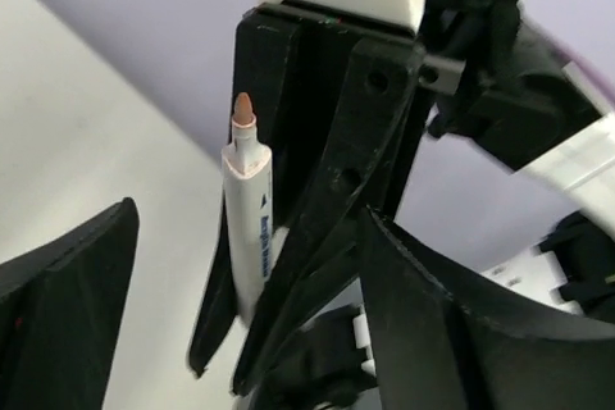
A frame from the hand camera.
Is the separation between the white pen at <245, 205> and the tool tip below 0.04 metres?
Yep.
